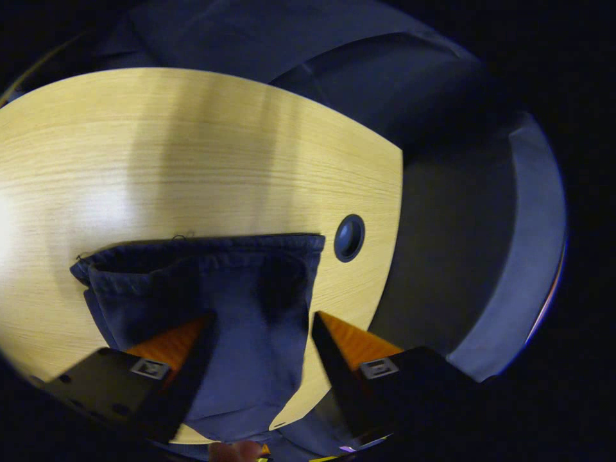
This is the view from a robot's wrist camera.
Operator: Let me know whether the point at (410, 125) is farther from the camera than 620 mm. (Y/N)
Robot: N
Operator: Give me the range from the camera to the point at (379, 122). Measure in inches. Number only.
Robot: 13.5
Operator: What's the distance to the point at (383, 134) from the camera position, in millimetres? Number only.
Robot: 343
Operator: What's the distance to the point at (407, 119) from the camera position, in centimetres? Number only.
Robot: 30.6
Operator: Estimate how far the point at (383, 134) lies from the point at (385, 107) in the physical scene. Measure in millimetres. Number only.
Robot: 70
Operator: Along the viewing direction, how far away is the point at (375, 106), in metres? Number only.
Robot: 0.324
